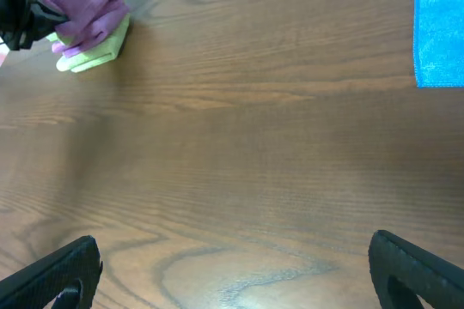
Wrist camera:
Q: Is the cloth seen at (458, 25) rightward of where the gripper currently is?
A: yes
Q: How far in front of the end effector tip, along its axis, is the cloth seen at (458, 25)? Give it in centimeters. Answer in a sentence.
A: Depth-wise, along the approach, the cloth seen at (458, 25) lies in front of the fingers by 23.0 centimeters.
